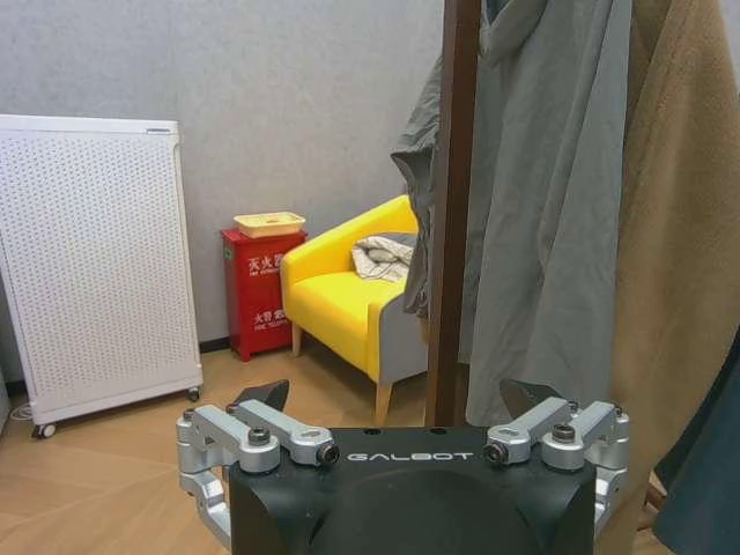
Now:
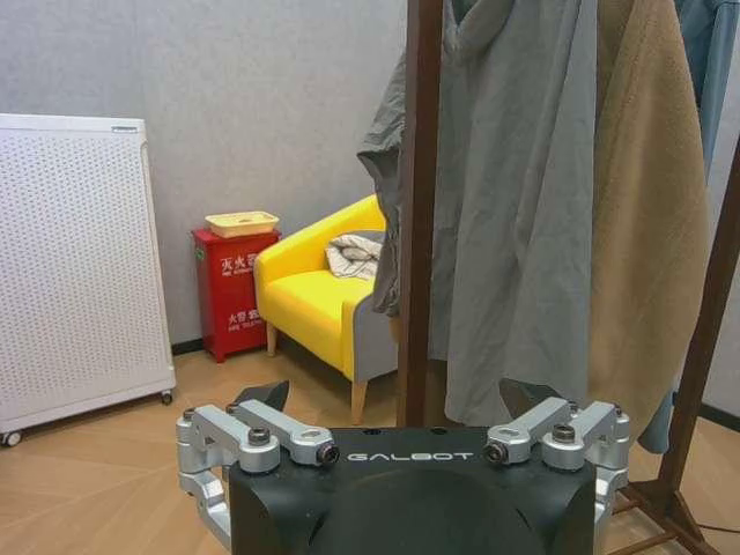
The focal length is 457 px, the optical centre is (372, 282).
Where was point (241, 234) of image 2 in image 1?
[268, 234]
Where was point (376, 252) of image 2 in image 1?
[402, 254]
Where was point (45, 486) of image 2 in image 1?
[78, 477]
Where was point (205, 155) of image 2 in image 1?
[234, 156]
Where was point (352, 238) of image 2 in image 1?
[378, 240]
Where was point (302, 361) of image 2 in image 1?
[326, 362]
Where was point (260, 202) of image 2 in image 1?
[288, 203]
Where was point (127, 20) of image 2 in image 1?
[162, 24]
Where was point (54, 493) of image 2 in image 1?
[86, 484]
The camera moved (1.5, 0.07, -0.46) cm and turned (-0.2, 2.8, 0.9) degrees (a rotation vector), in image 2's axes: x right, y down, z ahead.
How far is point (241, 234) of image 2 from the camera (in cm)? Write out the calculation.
Same point in image 1: (268, 234)
Lens distortion: small
Without the rotation = (268, 234) rotated by (0.2, -2.8, -0.9) degrees = (243, 234)
Shift in x = 243 - 241 = 2 px, too small to triangulate
Depth ~ 194.7 cm
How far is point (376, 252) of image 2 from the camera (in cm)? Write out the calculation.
Same point in image 1: (402, 254)
Lens distortion: small
Without the rotation = (402, 254) rotated by (0.2, -2.8, -0.9) degrees = (379, 252)
Shift in x = 379 - 376 = 3 px, too small to triangulate
Depth ~ 196.7 cm
